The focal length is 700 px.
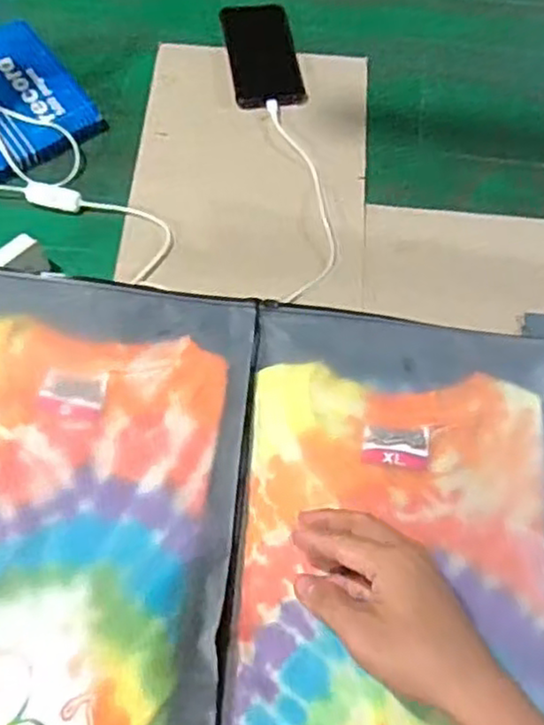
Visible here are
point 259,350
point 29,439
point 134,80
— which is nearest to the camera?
point 29,439

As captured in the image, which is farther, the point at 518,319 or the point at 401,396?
the point at 518,319

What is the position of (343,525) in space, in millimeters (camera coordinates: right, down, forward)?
(47, 108, 458)

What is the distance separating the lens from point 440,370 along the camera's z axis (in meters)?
0.560

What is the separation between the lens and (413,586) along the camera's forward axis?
0.385 meters

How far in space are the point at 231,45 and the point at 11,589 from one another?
67.3 centimetres

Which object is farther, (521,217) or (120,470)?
(521,217)

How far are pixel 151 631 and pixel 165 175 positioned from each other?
51.1 centimetres

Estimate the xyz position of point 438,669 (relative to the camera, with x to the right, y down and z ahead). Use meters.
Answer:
(0.089, 0.164, 0.368)

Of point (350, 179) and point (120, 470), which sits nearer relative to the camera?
point (120, 470)

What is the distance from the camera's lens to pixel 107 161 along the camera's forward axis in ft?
2.591

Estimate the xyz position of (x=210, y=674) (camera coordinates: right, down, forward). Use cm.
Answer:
(-4.0, 20.3, 44.6)

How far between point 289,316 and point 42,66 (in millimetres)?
462

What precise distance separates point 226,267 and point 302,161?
0.161m

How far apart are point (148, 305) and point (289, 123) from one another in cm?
35.2

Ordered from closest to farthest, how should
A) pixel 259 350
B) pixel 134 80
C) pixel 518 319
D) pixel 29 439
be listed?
pixel 29 439 → pixel 259 350 → pixel 518 319 → pixel 134 80

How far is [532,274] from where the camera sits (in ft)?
2.414

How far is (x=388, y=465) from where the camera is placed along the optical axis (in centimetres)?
51.5

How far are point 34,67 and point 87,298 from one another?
15.08 inches

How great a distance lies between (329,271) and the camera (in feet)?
2.391

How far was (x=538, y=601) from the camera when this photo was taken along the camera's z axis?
48.9cm

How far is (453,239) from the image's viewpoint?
748mm

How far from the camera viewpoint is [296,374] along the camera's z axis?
1.849 ft
